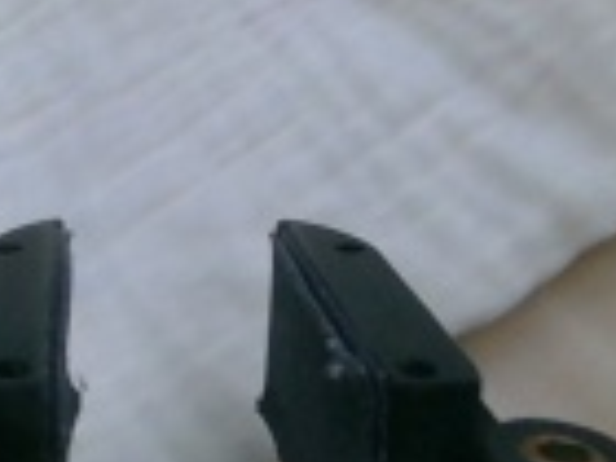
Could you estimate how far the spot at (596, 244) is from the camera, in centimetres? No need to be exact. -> 16cm
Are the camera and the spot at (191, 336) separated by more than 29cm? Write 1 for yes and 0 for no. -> 0
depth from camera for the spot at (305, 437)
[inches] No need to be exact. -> 4in
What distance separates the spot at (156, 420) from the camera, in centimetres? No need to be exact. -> 14cm
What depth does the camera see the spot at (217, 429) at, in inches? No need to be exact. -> 6in
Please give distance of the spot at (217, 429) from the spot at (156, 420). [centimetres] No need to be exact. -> 1cm
